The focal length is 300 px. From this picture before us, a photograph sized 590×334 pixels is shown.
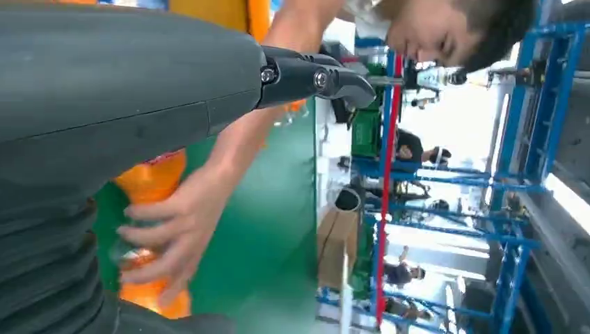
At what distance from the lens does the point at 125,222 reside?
33.8 centimetres

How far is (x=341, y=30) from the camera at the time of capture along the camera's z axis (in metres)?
1.039

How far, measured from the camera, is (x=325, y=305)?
3308 millimetres
